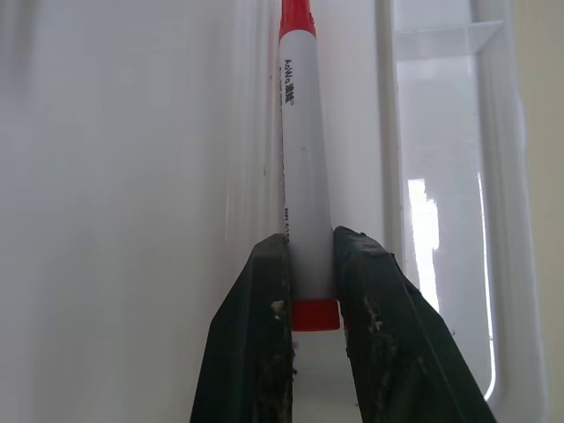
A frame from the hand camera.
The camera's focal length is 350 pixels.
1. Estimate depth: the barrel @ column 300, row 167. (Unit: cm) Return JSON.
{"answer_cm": 9.7}
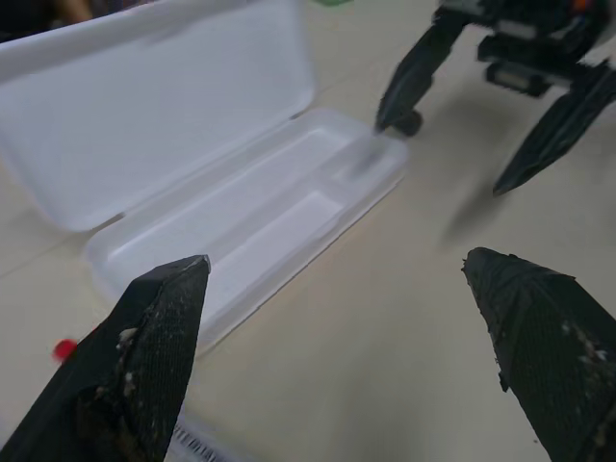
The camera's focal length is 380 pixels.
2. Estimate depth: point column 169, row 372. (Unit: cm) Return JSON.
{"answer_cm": 7.3}
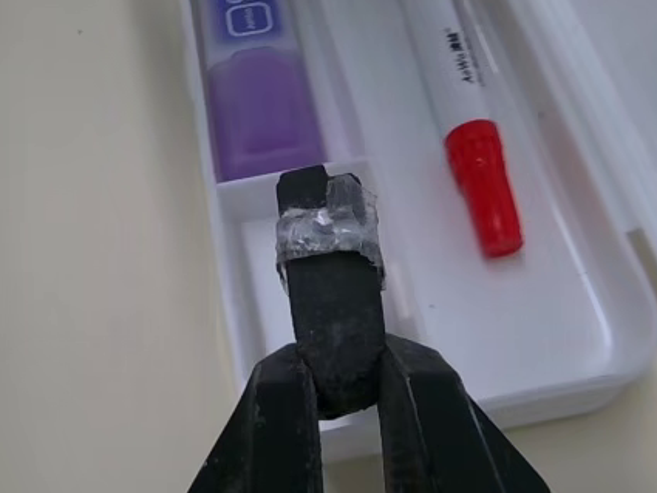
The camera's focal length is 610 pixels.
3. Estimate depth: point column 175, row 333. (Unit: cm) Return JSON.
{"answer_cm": 14.4}
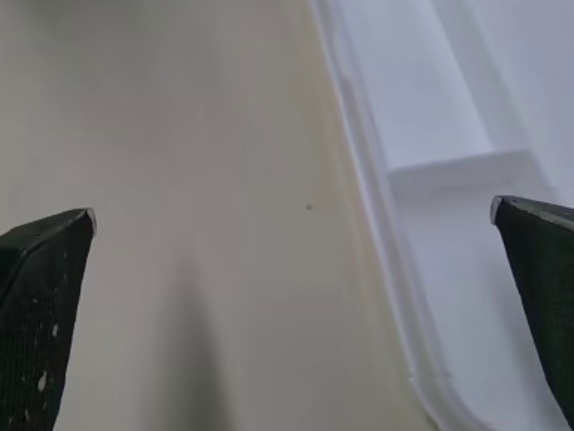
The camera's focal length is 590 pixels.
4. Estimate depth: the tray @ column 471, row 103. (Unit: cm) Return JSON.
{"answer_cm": 17.0}
